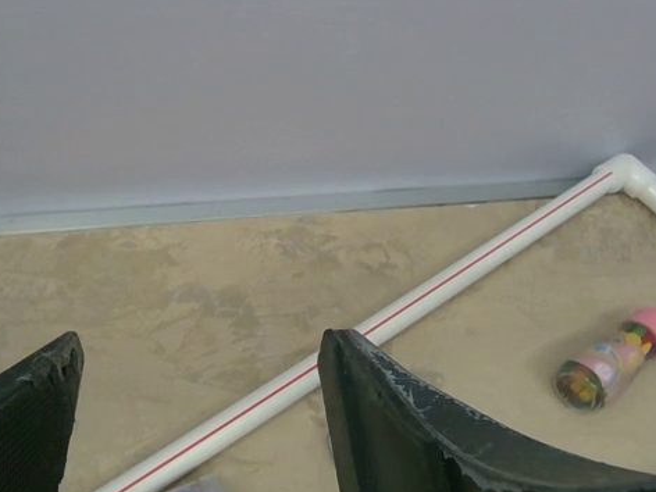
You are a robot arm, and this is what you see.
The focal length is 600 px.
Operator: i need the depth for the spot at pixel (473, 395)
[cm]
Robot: 53.9 centimeters from the camera.
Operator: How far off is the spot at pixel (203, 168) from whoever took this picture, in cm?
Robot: Its depth is about 56.3 centimeters.
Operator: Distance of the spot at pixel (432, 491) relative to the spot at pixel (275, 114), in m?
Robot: Just about 0.474 meters.
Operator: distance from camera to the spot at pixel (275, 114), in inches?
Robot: About 20.8 inches.
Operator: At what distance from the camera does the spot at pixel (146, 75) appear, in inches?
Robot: I'd say 17.9 inches.
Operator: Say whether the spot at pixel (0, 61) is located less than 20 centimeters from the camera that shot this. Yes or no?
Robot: no
